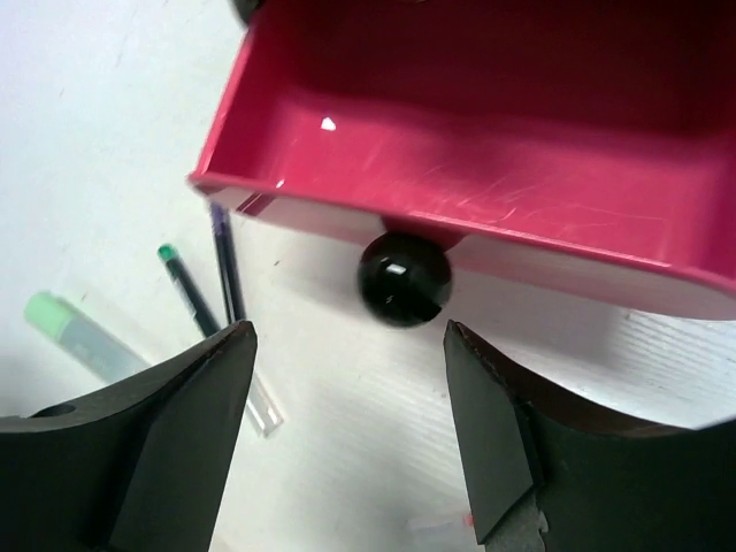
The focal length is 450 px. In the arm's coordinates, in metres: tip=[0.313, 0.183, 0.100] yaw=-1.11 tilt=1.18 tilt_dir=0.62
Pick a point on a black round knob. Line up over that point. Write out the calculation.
Black round knob: at (405, 273)
Where the gripper would land: (417, 357)
Error right in the image: about 0.024 m, ignoring height (the point only appears left of the landing spot because of the viewpoint)
Error up in the image: about 0.014 m
Image right, in the arm's axes = (cos(yaw), sin(yaw)) = (cos(-1.11), sin(-1.11)) = (0.445, -0.896)
Image up, in the arm's axes = (-sin(yaw), cos(yaw)) = (0.896, 0.445)
Move = error right * image right + error up * image up = 0.024 * (0.445, -0.896) + 0.014 * (0.896, 0.445) = (0.023, -0.015) m
New position = tip + move = (0.313, 0.183) + (0.023, -0.015) = (0.336, 0.168) m
Distance to move = sqrt(0.023^2 + (-0.015)^2) = 0.027 m
Already lined up (within 0.02 m)? 0.027 >= 0.02, so no
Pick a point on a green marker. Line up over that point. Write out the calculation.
Green marker: at (75, 332)
Where the gripper would land: (417, 357)
Error right in the image: about -0.231 m
Error up in the image: about 0.020 m
Image right, in the arm's axes = (cos(yaw), sin(yaw)) = (cos(-1.11), sin(-1.11)) = (0.445, -0.896)
Image up, in the arm's axes = (-sin(yaw), cos(yaw)) = (0.896, 0.445)
Move = error right * image right + error up * image up = -0.231 * (0.445, -0.896) + 0.020 * (0.896, 0.445) = (-0.085, 0.216) m
New position = tip + move = (0.313, 0.183) + (-0.085, 0.216) = (0.228, 0.399) m
Distance to move = sqrt((-0.085)^2 + 0.216^2) = 0.232 m
Already lined up (within 0.02 m)? 0.232 >= 0.02, so no
